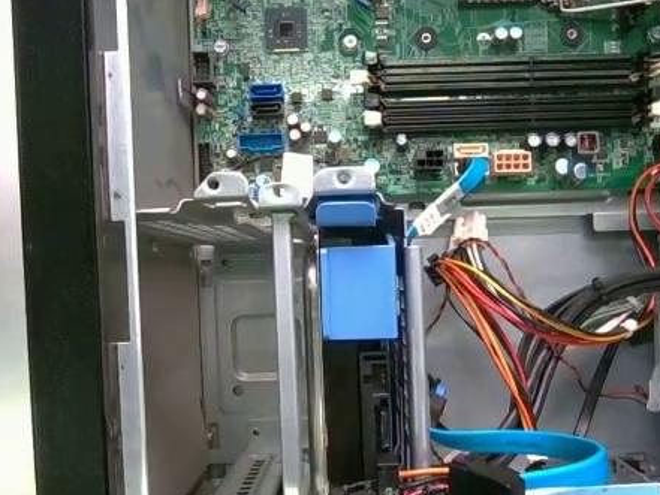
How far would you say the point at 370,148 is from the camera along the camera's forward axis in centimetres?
31.3

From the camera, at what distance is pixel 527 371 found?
25.9 cm

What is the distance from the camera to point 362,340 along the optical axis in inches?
6.70

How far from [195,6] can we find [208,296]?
0.503ft

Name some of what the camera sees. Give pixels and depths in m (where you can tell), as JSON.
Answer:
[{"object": "disk", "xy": [358, 292], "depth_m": 0.167}, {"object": "flat blue cable", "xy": [551, 479]}]

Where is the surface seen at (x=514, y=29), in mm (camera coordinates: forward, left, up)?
(306, -94, 111)

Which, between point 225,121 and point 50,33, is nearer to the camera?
point 50,33

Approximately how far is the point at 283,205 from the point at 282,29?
18.1 centimetres

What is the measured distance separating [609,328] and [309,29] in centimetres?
21.2

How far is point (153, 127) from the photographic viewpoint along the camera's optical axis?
0.26 metres

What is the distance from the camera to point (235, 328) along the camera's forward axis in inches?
12.80

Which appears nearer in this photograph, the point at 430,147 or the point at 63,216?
the point at 63,216

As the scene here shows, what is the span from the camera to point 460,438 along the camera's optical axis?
21.0 centimetres

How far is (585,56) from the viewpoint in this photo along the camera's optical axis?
1.000 feet

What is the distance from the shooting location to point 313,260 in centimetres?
17.7

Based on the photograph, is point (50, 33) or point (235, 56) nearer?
point (50, 33)

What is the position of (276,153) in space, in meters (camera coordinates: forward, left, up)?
(0.313, 0.028, 0.048)
